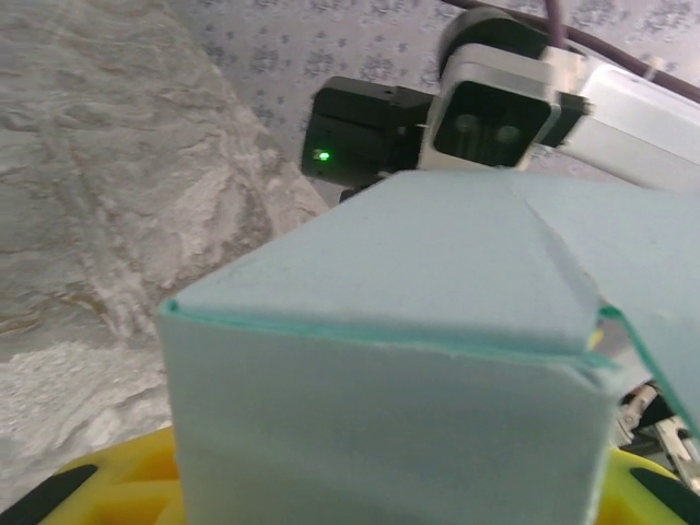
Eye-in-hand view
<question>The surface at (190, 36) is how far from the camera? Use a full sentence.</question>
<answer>The surface at (190, 36) is at a depth of 57.5 cm.</answer>
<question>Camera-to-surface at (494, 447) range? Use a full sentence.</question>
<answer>Seen from the camera, the surface at (494, 447) lies at a depth of 4.5 cm.</answer>
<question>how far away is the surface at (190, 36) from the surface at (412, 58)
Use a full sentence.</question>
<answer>The distance separating the surface at (412, 58) and the surface at (190, 36) is roughly 30.4 cm.</answer>
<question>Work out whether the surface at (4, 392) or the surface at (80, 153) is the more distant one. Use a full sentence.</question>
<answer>From the camera's viewpoint, the farther of the surface at (4, 392) and the surface at (80, 153) is the surface at (80, 153).</answer>
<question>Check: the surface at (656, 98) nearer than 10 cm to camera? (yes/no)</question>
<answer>No.</answer>
